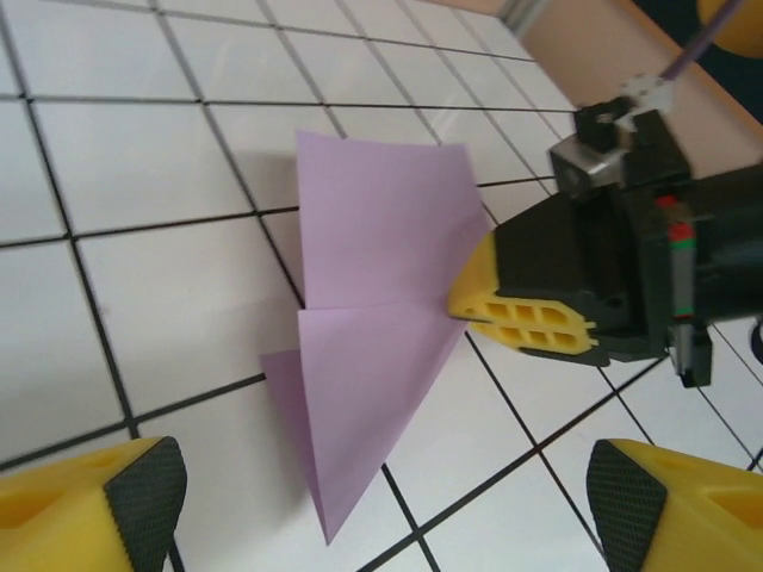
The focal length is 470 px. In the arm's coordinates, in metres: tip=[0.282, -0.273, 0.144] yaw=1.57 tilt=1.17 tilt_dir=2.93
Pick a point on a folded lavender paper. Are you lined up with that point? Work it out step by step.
Folded lavender paper: pixel (374, 359)
Spot straight below the gripper: (239, 555)
Error right in the picture ≈ 0.041 m
Error up in the picture ≈ 0.081 m
Picture right, in the arm's axes = (cos(yaw), sin(yaw)) = (cos(1.57), sin(1.57)) = (0.001, 1.000)
Picture up, in the arm's axes = (-sin(yaw), cos(yaw)) = (-1.000, 0.001)
Move = error right * picture right + error up * picture up = 0.041 * (0.001, 1.000) + 0.081 * (-1.000, 0.001) = (-0.081, 0.041) m
Goal = tip + move = (0.282, -0.273) + (-0.081, 0.041) = (0.201, -0.232) m
Distance to move = sqrt((-0.081)^2 + 0.041^2) = 0.091 m
Lined up (within 0.02 m)? 0.091 >= 0.02, so no
